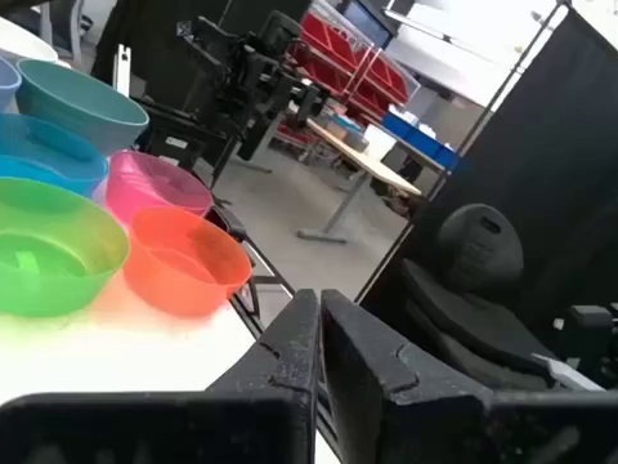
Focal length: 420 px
Query: How far off is the surface at (532, 90) from whoever took this picture? I need it in cm. Tell me briefly.
Result: I'd say 93.1 cm.
Query: How far off is the surface at (596, 259) from whoever took this picture? I need it in cm. Tell me briefly.
Result: I'd say 109.0 cm.
Query: How far off is the surface at (537, 249) from whoever took this picture? I need it in cm. Tell me briefly.
Result: I'd say 106.3 cm.
Query: How far off is the surface at (115, 137) from whoever took this picture? I need it in cm. Tell me briefly.
Result: I'd say 50.3 cm.
Query: How far off is the surface at (18, 54) from whoever took this picture? I need it in cm. Tell me briefly.
Result: I'd say 49.2 cm.
Query: How far off is the surface at (30, 187) from whoever took this picture? I need it in cm. Tell me briefly.
Result: I'd say 32.5 cm.
